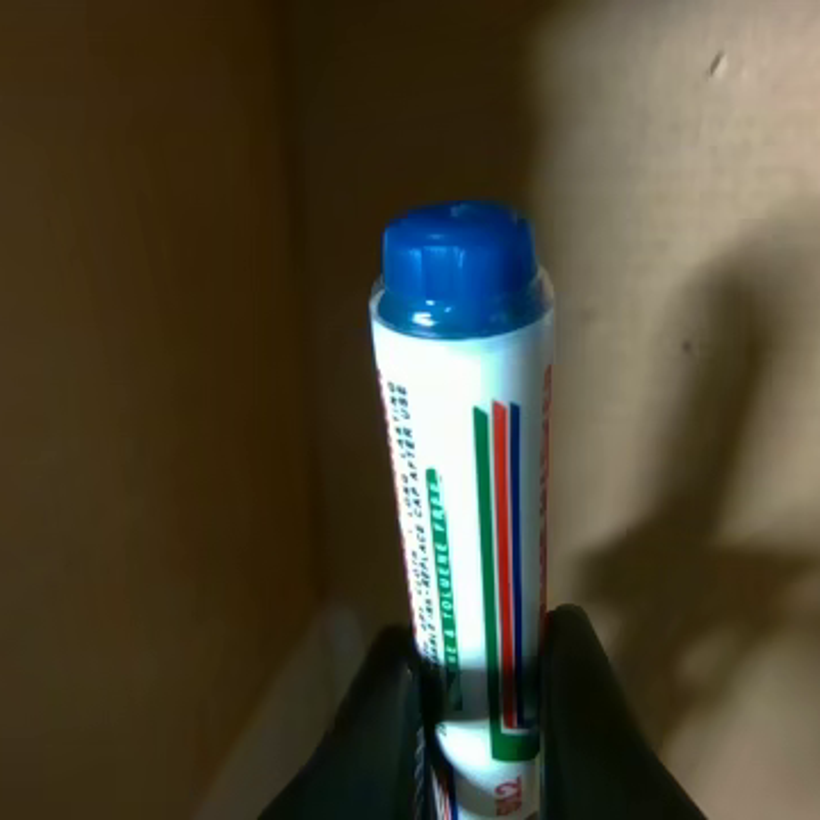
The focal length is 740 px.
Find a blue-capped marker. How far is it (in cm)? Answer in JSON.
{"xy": [463, 292], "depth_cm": 5.7}
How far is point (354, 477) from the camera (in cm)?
13.6
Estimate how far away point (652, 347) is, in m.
0.119
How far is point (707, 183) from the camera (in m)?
0.109
